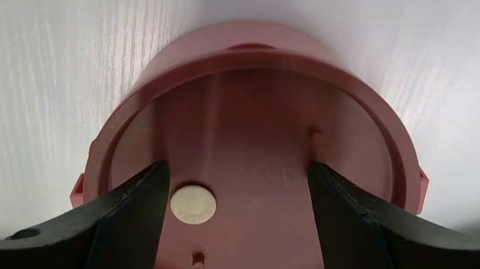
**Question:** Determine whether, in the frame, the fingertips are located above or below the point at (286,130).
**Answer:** Below

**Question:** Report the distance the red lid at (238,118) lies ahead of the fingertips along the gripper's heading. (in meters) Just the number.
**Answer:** 0.008

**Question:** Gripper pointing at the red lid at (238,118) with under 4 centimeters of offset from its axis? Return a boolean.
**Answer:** True

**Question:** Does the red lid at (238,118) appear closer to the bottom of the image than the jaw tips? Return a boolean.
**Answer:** False

